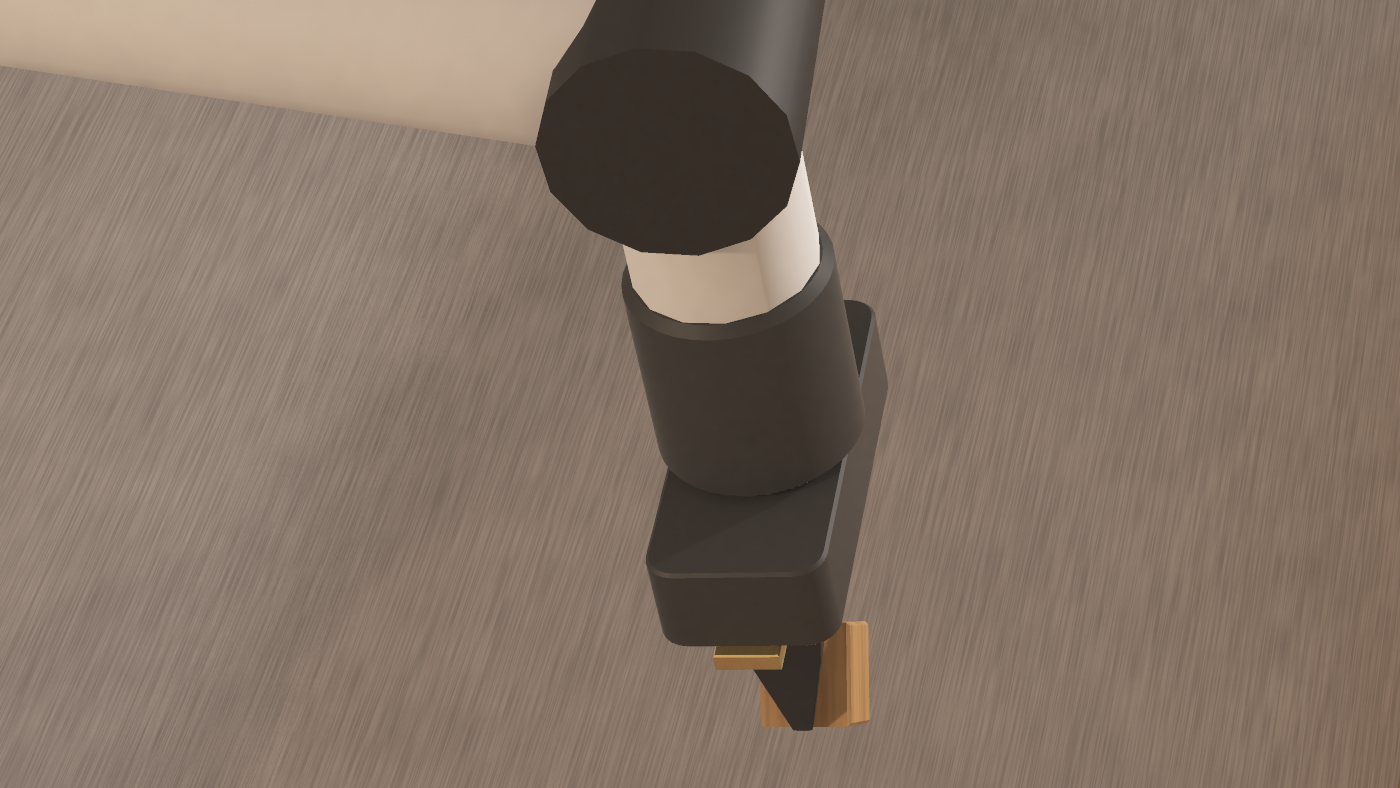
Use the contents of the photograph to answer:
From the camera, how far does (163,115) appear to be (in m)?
1.952

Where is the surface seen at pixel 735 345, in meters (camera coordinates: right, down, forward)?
(0.010, -0.014, 1.249)

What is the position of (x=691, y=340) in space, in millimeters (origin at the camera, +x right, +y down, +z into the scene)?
(-2, -15, 1250)

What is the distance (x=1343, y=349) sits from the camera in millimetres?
1830

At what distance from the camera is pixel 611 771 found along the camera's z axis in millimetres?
1654

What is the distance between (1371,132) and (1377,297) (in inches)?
4.39

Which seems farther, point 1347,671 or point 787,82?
point 1347,671

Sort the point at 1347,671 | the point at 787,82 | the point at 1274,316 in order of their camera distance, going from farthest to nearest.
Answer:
the point at 1274,316 → the point at 1347,671 → the point at 787,82

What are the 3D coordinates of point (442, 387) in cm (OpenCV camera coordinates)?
(-10.5, -0.3, 181.6)

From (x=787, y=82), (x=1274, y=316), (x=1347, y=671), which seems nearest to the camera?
(x=787, y=82)

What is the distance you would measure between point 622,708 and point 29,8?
0.547m

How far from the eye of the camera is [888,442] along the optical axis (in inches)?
70.44

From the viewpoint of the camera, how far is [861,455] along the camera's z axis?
51.88 inches

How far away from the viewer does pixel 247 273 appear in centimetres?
187.1

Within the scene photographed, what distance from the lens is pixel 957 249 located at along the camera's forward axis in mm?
1880

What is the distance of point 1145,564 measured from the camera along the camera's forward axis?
5.693ft

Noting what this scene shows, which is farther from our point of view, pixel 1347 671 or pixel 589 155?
pixel 1347 671

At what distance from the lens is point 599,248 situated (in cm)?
188.2

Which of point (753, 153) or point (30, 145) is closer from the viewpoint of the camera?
point (753, 153)

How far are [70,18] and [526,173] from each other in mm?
723

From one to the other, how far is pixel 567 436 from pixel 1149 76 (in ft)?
1.135

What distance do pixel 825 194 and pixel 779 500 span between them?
2.077 ft

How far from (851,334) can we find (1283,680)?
411 mm
